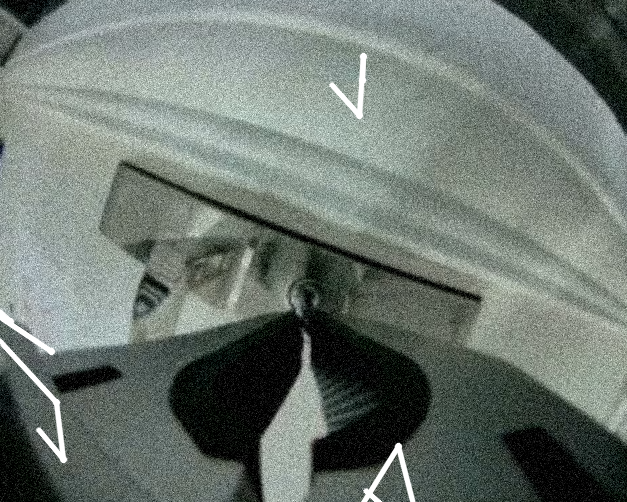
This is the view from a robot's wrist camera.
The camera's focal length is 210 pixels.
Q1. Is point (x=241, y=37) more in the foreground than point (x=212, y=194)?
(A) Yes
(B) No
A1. A

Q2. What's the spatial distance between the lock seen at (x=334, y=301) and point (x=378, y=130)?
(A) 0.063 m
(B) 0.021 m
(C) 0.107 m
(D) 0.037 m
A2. C

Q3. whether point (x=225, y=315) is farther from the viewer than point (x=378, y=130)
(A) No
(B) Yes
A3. B

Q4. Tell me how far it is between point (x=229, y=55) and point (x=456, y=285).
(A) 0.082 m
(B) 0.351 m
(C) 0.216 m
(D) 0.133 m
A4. C

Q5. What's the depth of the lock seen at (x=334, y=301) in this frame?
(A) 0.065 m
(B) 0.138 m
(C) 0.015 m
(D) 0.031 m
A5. B

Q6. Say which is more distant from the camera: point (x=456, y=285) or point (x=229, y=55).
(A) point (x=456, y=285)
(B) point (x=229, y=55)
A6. A

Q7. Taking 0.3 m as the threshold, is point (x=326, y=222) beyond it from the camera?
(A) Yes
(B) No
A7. B

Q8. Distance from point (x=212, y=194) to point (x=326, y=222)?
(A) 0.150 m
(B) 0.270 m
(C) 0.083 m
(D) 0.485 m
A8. C

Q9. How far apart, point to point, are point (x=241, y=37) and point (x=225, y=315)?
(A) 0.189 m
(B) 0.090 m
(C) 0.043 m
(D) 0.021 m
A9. A

